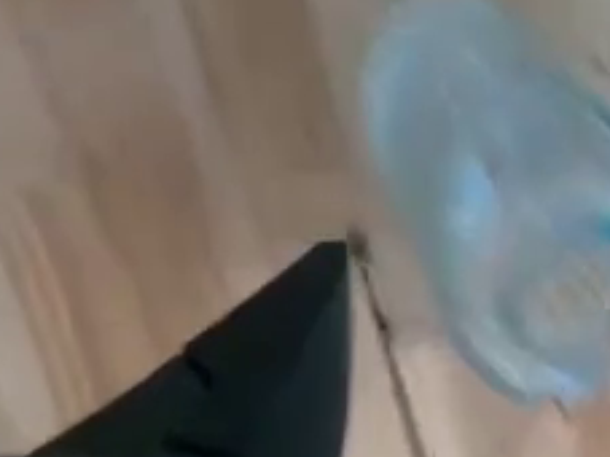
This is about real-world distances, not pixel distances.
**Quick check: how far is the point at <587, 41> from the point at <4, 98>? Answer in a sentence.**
The 3D distance between the point at <587, 41> and the point at <4, 98> comes to 15.5 centimetres.

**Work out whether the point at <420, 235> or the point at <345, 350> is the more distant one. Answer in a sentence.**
Of the point at <420, 235> and the point at <345, 350>, the more remote from the camera is the point at <420, 235>.

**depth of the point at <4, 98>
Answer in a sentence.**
From the lens, the point at <4, 98> is about 24.3 centimetres away.

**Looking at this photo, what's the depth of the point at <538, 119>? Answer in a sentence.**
From where the picture was taken, the point at <538, 119> is about 21.4 centimetres away.

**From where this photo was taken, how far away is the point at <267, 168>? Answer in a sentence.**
The point at <267, 168> appears at a camera distance of 26.1 centimetres.

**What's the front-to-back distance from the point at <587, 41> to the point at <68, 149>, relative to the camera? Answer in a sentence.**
From the camera, the point at <68, 149> is more distant than the point at <587, 41> by 4.6 centimetres.

